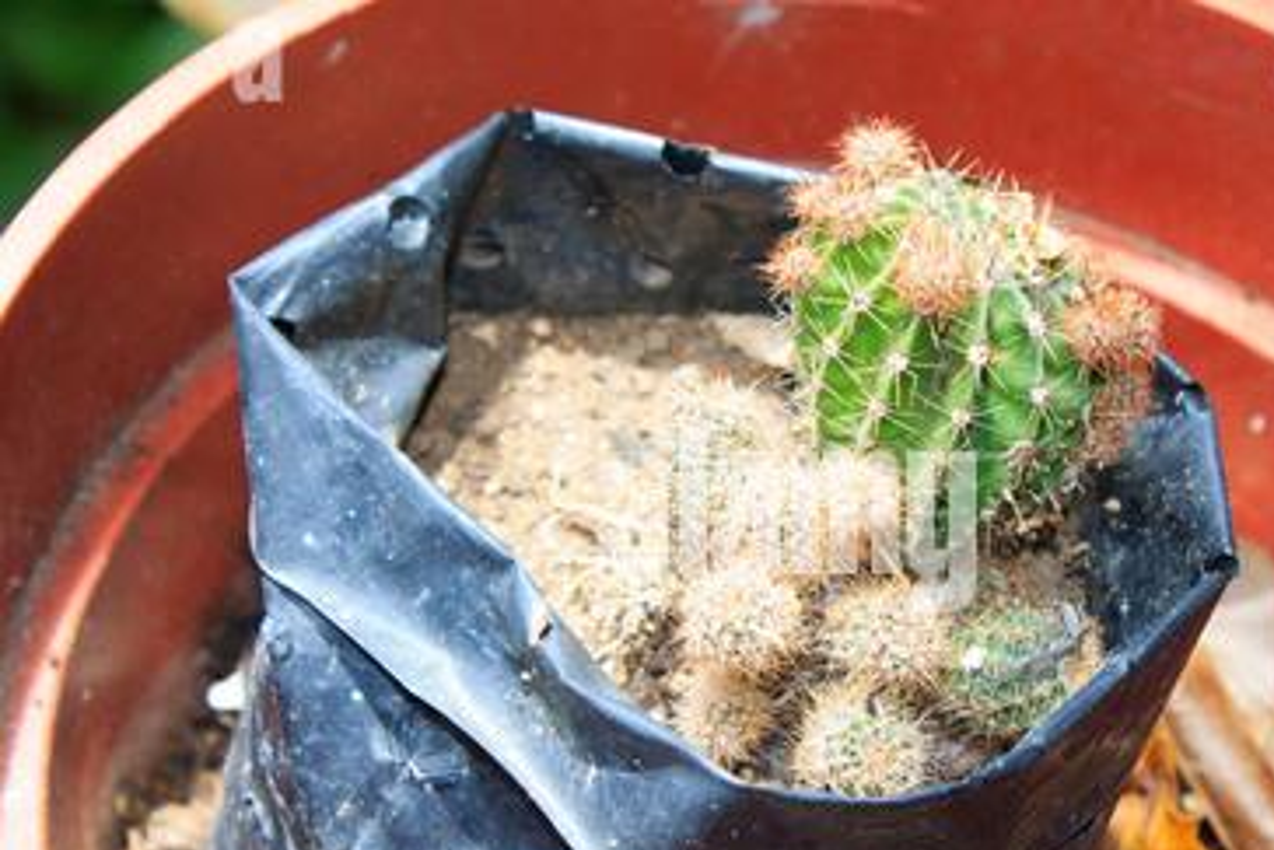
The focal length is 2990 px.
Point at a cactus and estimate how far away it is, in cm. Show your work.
Position in the image: (957, 323)
Endpoints: (792, 194), (1118, 452)
Size in the image = sqrt((1118 - 792)**2 + (452 - 194)**2) = 416 px
Physical size ~ 4.5 cm
Distance = focal length * physical size / size in the image = 2990 * 4.5 / 416 = 32.3 cm
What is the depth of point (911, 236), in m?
0.32
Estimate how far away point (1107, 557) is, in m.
0.36
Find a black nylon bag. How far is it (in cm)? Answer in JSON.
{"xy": [505, 729], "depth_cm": 32.9}
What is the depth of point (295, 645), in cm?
34.3
